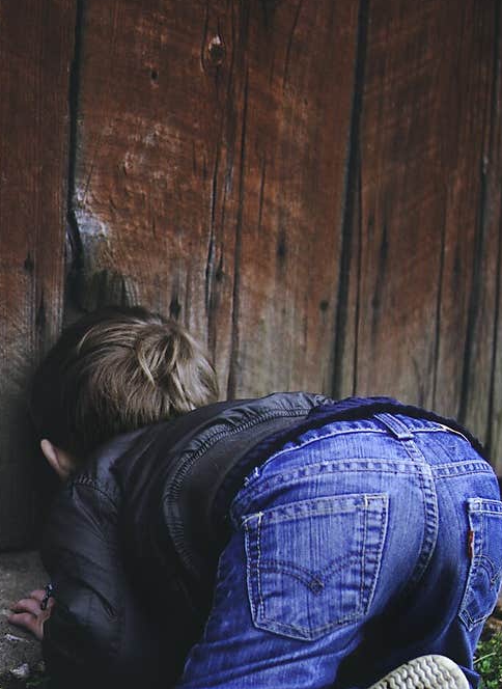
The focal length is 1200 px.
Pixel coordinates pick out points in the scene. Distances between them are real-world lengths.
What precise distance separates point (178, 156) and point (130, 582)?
115 cm

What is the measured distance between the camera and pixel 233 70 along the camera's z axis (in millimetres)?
3029

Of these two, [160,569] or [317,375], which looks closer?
[160,569]

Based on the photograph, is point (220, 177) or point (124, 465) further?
point (220, 177)

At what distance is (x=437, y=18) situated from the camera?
331cm

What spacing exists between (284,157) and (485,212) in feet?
2.31

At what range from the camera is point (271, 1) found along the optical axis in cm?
304

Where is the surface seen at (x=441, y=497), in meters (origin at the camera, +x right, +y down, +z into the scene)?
(0.34, 0.28, 2.17)

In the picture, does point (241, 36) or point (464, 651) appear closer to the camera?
point (464, 651)

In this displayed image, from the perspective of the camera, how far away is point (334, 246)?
3.26 m

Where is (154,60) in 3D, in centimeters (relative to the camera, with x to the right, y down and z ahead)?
(-23, -67, 292)

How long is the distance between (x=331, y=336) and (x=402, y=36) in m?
0.80

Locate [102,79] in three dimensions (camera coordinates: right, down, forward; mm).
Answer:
(-350, -619, 2860)

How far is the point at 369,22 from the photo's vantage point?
320 cm

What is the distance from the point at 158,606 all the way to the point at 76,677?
0.23m

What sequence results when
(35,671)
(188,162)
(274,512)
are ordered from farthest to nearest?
(188,162)
(35,671)
(274,512)

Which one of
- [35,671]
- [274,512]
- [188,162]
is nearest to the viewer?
[274,512]

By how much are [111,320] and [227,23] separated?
2.65 feet

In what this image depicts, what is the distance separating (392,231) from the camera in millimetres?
3344

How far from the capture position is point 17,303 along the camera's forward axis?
2.85m

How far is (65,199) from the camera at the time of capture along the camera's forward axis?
9.42ft

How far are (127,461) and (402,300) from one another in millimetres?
1243

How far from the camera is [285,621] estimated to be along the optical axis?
1955 mm
